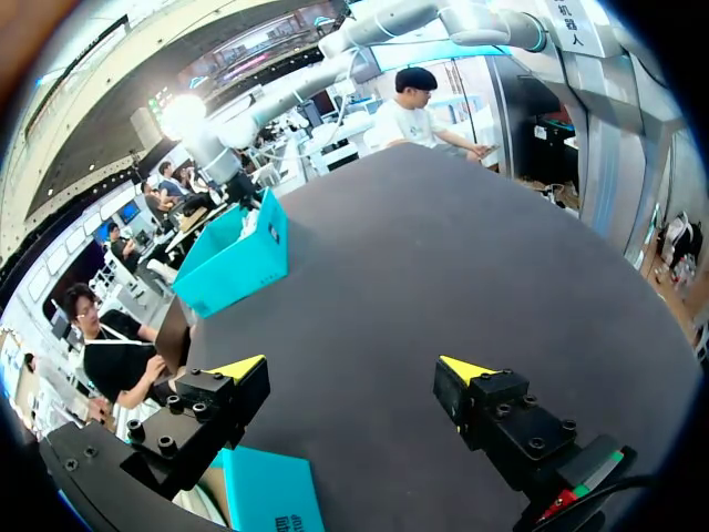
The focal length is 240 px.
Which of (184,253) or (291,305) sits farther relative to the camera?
(184,253)

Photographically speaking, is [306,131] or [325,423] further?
[306,131]

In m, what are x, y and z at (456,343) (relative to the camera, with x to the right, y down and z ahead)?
(0.142, 0.098, 0.288)

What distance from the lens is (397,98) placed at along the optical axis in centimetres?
112.9

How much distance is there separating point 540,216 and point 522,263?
0.16 metres

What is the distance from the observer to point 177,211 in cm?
211.5

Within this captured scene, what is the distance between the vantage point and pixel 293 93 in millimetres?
532

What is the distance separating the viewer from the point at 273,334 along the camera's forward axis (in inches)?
16.90

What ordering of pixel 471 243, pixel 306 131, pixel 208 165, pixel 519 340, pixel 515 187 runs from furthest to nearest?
pixel 306 131
pixel 208 165
pixel 515 187
pixel 471 243
pixel 519 340

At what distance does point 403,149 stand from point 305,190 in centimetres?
48.3

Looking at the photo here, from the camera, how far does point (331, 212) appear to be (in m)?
0.71

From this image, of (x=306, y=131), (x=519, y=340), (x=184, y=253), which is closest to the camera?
(x=519, y=340)

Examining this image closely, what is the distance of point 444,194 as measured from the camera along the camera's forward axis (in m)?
0.56

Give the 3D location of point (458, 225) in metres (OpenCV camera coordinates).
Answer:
(0.222, -0.097, 0.454)

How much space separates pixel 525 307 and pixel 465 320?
98 mm

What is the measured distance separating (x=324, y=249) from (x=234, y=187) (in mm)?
366

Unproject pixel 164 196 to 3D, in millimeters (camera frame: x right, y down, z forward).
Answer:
(-2959, -1175, 2669)

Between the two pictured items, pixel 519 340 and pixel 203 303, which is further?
pixel 203 303

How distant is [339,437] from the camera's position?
250 millimetres

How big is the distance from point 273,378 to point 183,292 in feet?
1.18

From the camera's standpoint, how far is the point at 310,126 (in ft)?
10.28

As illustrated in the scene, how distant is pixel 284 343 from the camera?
15.85 inches

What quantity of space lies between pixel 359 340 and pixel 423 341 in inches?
3.91
